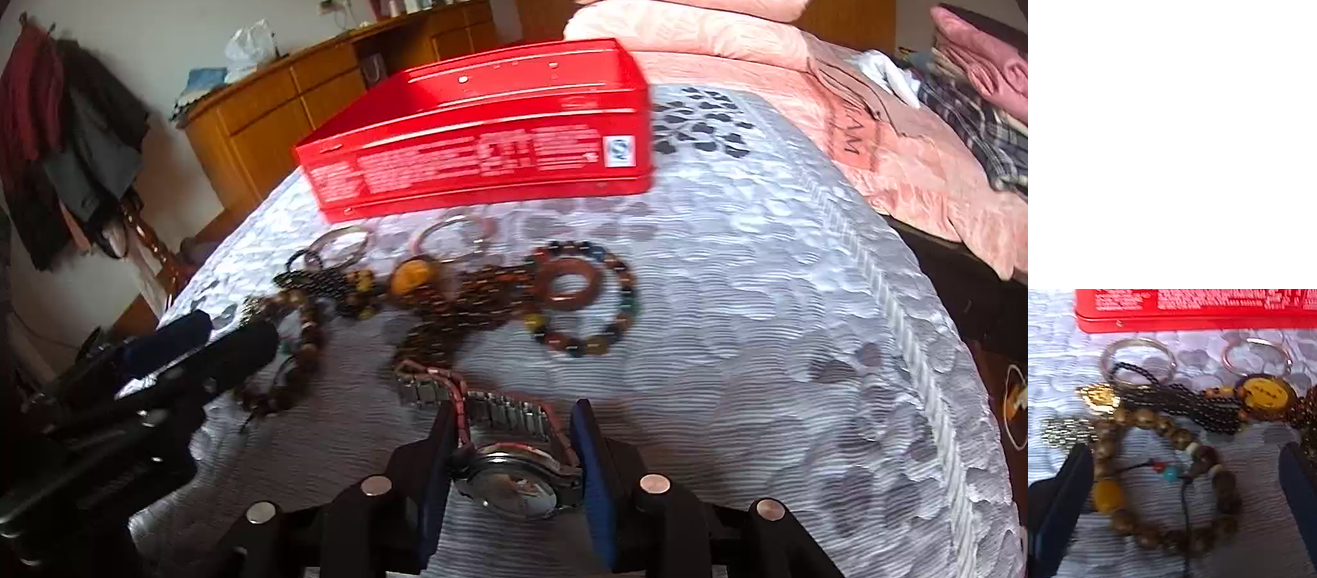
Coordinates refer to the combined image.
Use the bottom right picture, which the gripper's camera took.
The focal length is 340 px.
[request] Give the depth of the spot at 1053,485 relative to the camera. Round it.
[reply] Close to 9 cm.
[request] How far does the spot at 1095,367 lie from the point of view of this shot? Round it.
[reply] Somewhere near 21 cm.
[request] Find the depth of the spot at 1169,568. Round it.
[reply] Close to 13 cm.
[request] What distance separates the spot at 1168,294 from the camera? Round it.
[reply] The depth is 22 cm.
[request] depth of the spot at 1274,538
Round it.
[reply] Around 14 cm.
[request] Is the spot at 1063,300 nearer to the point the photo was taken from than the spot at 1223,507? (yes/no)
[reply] no
